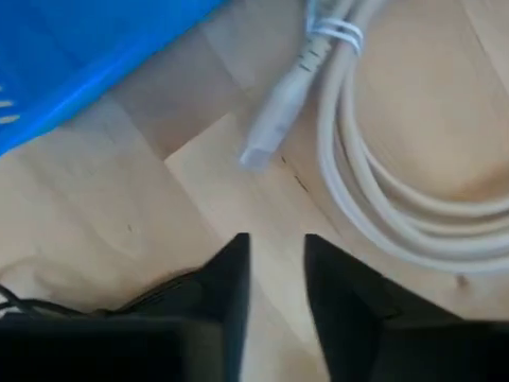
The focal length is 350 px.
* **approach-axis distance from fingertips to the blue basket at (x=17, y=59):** 2.3 in.
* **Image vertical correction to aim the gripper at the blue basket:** Up.
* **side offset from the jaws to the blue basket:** Left: 4.2 in.
